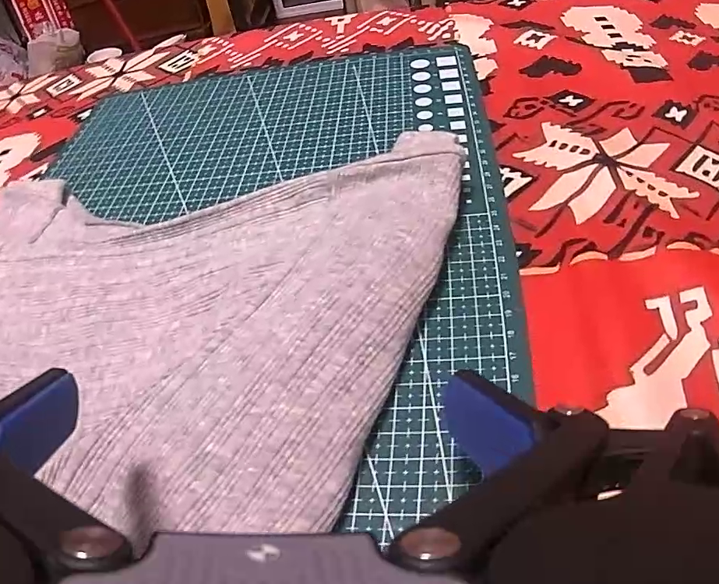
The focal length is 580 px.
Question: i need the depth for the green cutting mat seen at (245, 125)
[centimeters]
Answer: Approx. 35.7 centimetres

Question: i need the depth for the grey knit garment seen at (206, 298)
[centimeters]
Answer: Approx. 22.7 centimetres

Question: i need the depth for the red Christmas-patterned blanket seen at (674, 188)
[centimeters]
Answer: Approx. 25.8 centimetres

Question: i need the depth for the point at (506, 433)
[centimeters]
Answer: Approx. 10.8 centimetres

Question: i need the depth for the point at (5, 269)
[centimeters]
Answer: Approx. 24.2 centimetres

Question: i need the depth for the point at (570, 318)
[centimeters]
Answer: Approx. 21.7 centimetres

